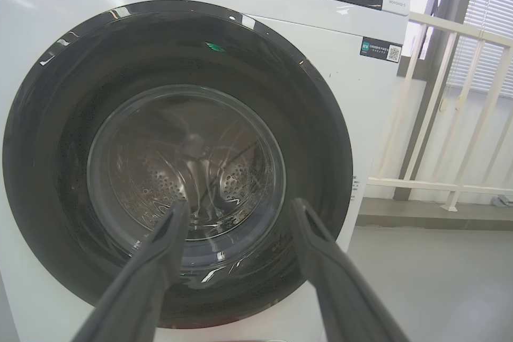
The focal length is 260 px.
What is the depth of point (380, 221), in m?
1.419
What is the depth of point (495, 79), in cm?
126.6
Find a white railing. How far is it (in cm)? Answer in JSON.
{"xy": [457, 187], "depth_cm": 148.2}
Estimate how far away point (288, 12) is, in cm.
34.2
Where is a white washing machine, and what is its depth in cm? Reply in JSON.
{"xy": [162, 91], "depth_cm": 35.3}
